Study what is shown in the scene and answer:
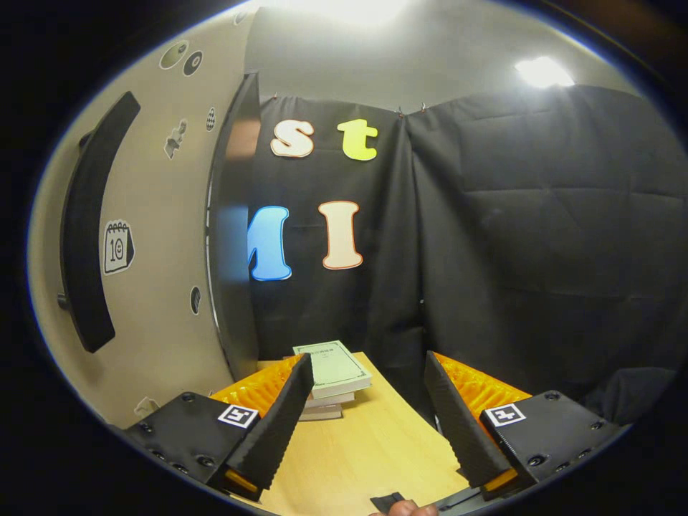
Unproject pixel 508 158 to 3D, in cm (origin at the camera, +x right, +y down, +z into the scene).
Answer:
(59.3, -43.3, 61.1)

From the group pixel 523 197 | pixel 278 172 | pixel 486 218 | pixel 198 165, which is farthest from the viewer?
pixel 278 172

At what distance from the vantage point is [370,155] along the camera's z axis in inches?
38.35

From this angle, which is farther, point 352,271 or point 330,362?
point 352,271

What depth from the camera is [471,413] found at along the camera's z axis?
63 mm

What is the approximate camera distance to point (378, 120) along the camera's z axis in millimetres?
995

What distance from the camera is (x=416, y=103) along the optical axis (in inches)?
40.70

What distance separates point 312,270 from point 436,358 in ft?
2.52

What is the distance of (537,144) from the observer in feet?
1.65

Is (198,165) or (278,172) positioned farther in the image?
(278,172)

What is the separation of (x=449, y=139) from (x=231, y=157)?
90.7 cm

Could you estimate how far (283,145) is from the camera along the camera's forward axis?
2.735 feet

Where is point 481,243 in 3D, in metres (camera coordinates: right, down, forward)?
(0.504, -0.065, 0.733)

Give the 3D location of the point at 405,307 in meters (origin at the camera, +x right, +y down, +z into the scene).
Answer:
(0.260, 0.240, 0.937)

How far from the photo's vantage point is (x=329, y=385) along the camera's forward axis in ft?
1.57

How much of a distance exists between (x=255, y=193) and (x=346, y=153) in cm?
45.5

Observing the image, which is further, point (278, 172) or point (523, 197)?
point (278, 172)

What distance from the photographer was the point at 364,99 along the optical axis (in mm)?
1017

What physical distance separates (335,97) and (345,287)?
3.686 ft

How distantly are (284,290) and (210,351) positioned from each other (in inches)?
22.22

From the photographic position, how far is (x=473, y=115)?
706 mm

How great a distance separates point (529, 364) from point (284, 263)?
3.349 ft

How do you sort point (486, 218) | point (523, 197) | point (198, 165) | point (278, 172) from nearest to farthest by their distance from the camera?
point (198, 165) < point (523, 197) < point (486, 218) < point (278, 172)
